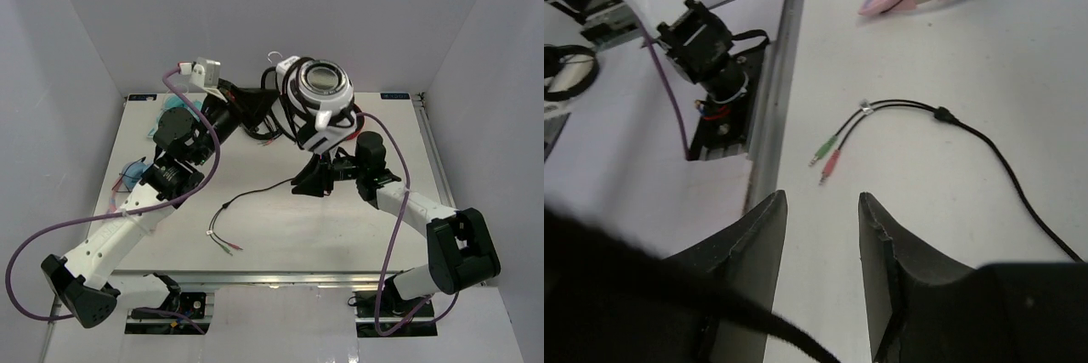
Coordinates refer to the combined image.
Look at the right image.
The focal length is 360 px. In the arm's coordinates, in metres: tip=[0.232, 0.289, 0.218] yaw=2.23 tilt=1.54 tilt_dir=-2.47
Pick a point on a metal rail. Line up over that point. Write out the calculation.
Metal rail: pixel (774, 110)
Where the gripper would land: (908, 316)
Offset right in the image: about -0.166 m
Offset up in the image: about 0.300 m
Image right, in the arm's axes = (cos(yaw), sin(yaw)) = (cos(2.23), sin(2.23)) = (-0.612, 0.790)
Image up, in the arm's axes = (-sin(yaw), cos(yaw)) = (-0.790, -0.612)
Move = offset right * image right + offset up * image up = -0.166 * (-0.612, 0.790) + 0.300 * (-0.790, -0.612) = (-0.135, -0.315) m
Goal = tip + move = (0.232, 0.289) + (-0.135, -0.315) = (0.097, -0.026) m
Distance to move = sqrt((-0.135)^2 + (-0.315)^2) = 0.343 m
Lined up before moving (within 0.02 m)? 0.343 >= 0.02, so no
